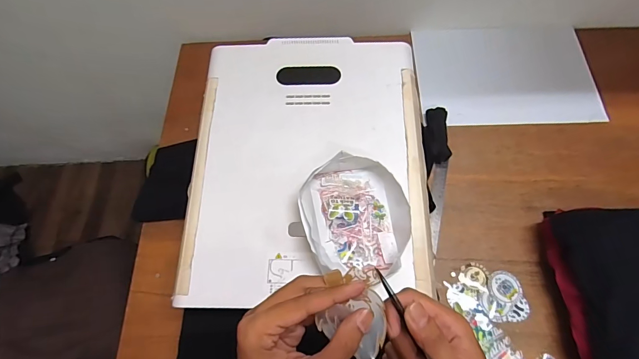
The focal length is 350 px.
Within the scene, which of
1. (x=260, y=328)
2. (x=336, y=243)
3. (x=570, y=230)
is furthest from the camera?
(x=570, y=230)

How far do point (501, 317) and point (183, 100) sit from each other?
2.793 feet

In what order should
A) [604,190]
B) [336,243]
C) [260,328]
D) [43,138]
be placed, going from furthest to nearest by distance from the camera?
[43,138]
[604,190]
[336,243]
[260,328]

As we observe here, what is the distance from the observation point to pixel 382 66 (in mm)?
675

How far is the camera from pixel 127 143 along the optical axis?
1766 millimetres

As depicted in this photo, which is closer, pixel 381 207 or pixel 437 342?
pixel 437 342

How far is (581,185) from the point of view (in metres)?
0.74

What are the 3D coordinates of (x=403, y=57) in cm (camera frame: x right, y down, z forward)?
(16.5, -24.1, 69.5)

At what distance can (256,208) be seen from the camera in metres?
0.59

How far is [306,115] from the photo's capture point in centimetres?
65.1

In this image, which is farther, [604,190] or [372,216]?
[604,190]

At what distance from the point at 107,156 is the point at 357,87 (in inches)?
62.18

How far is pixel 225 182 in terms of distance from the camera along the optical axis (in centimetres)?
61.0

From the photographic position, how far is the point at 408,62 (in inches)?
27.21

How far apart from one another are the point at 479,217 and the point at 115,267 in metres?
0.99

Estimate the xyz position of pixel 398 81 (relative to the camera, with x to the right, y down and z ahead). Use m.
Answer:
(0.148, -0.183, 0.660)

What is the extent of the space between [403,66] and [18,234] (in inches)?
74.49

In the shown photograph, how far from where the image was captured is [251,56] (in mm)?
698

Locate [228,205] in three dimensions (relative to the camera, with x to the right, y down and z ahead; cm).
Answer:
(-15.3, 4.5, 59.5)

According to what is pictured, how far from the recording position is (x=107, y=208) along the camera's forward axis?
1698 mm

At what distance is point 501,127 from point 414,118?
281 millimetres

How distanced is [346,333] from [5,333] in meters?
1.11

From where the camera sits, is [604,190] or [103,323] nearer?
[604,190]
